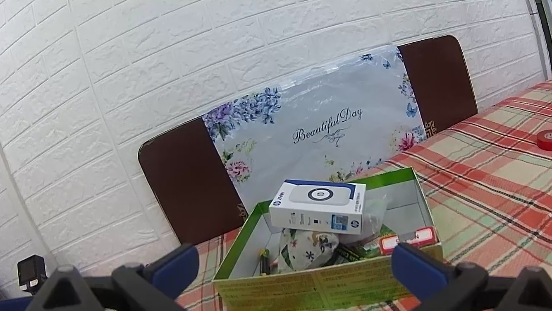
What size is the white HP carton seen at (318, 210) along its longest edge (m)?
0.117 m
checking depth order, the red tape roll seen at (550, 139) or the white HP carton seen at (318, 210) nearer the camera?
the white HP carton
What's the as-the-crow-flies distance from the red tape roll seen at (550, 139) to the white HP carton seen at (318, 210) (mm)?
493 mm
